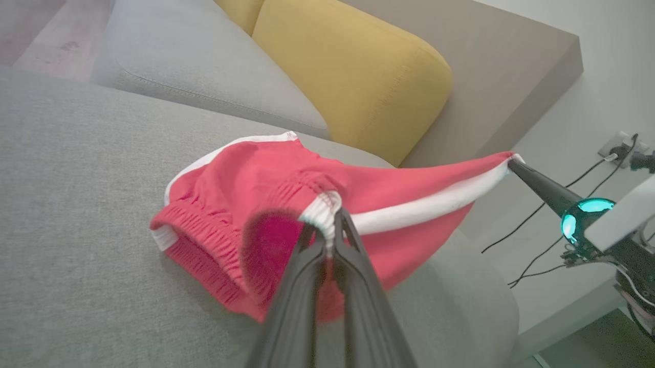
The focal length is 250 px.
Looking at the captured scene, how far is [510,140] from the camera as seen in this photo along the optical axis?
34.68 inches

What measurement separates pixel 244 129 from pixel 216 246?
0.927ft

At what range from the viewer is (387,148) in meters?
0.865

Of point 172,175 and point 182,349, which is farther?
point 172,175

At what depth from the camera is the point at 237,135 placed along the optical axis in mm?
352

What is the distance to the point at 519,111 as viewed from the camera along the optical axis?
75.5 centimetres

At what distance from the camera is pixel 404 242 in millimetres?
149

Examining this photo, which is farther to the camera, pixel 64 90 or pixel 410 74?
pixel 410 74

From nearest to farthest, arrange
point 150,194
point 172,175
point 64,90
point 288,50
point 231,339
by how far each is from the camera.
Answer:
point 231,339, point 150,194, point 172,175, point 64,90, point 288,50

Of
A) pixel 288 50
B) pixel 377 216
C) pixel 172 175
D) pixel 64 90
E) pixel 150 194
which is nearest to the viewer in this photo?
pixel 377 216

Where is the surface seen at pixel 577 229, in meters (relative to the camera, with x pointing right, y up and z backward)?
(0.214, -0.029, -0.206)

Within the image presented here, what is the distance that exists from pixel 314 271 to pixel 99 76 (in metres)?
0.630

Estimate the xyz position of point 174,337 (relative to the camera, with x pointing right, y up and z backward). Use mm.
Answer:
(-92, -84, -144)

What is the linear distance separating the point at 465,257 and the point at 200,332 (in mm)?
440

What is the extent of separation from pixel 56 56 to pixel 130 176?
1.258 metres

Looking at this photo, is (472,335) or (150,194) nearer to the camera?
(150,194)

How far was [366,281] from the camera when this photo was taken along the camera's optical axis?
0.069 meters

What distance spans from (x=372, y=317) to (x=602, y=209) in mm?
256

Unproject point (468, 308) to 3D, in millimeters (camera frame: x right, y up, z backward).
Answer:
(193, -157, -339)

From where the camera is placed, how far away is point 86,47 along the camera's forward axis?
1.055 meters

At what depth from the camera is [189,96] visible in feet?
1.640

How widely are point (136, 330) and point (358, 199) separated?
146 mm

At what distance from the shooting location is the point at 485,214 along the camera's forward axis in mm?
1026
